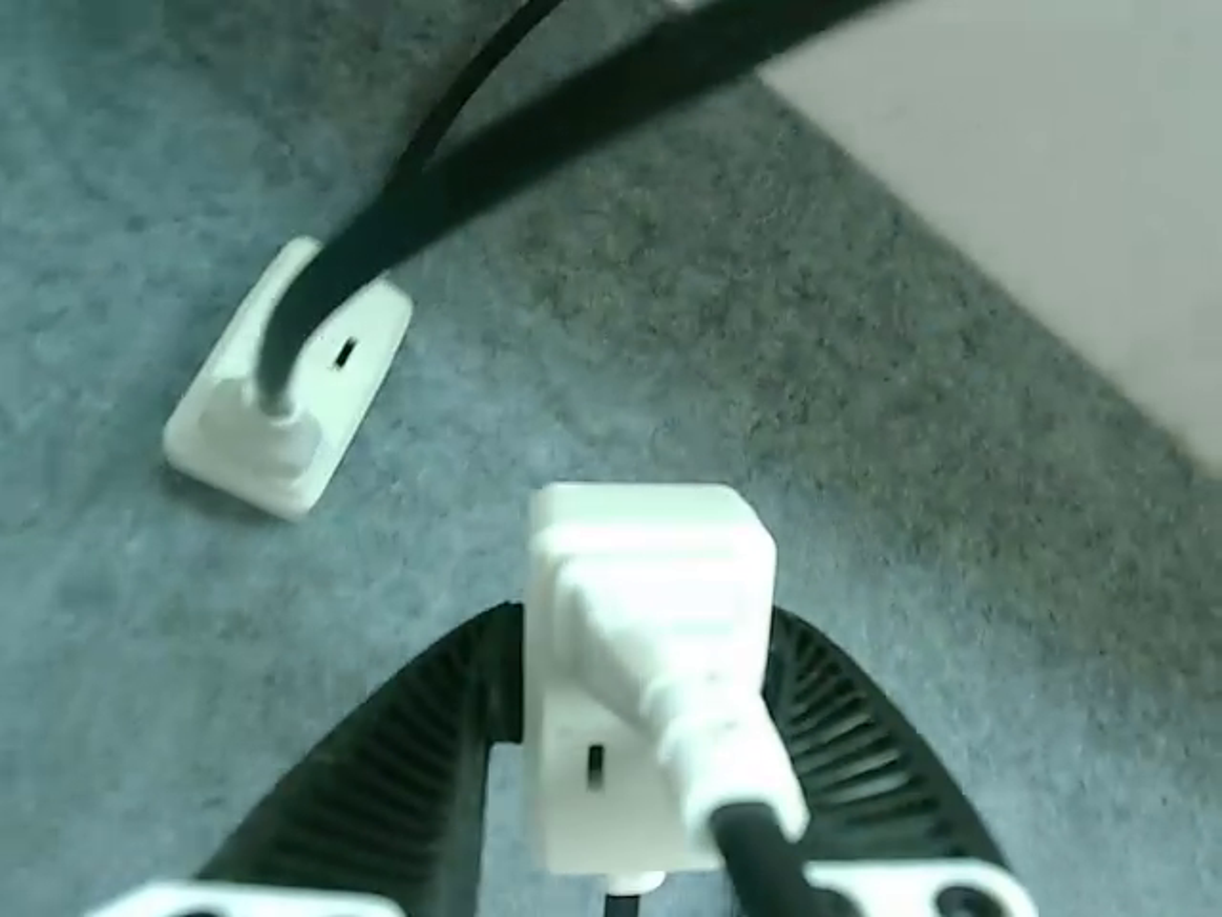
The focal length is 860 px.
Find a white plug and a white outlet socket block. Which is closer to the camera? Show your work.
White plug: pixel (617, 543), depth ≈ 10.6 cm
White outlet socket block: pixel (277, 467), depth ≈ 16.4 cm
Compare the depths: 10.6 < 16.4
Closer to the camera: white plug
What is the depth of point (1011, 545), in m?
0.271
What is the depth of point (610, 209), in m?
0.225
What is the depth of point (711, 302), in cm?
23.5
